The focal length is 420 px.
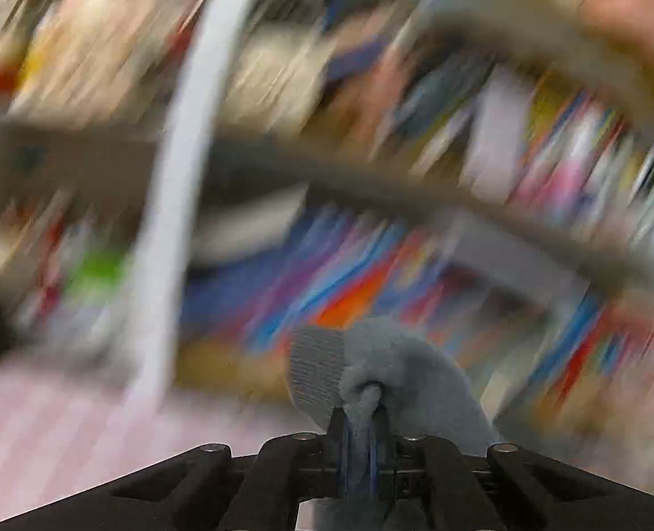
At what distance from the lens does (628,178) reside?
1.618ft

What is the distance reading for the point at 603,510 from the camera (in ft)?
0.17

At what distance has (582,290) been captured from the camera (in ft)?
1.91

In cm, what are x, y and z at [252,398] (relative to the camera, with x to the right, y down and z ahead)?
(-9.1, 15.6, 48.1)

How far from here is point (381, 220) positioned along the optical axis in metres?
0.53

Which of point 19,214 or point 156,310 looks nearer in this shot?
point 156,310

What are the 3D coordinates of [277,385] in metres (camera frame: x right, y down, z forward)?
(-0.060, 0.139, 0.481)

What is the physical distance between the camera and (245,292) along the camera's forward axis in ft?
1.72

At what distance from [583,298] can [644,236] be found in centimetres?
15.6

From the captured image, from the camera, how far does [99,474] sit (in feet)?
0.97

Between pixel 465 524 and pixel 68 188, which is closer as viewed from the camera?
pixel 465 524

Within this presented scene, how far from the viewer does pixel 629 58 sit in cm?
41.3

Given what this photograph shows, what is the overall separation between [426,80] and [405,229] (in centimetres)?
19.5

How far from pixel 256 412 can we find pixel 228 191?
0.27 metres

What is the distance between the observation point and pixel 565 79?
0.49 meters

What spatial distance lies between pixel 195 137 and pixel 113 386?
0.939 ft

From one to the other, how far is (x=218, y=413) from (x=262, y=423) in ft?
0.17

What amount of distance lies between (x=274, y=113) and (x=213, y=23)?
11.8 cm

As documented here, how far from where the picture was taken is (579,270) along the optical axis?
558 millimetres

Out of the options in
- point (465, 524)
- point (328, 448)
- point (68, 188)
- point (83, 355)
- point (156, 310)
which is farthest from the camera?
point (68, 188)

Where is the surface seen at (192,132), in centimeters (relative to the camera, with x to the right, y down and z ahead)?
(-13.3, -13.2, 38.9)

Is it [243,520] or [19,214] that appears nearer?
[243,520]

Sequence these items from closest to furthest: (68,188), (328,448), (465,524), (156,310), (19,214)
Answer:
1. (465,524)
2. (328,448)
3. (156,310)
4. (19,214)
5. (68,188)
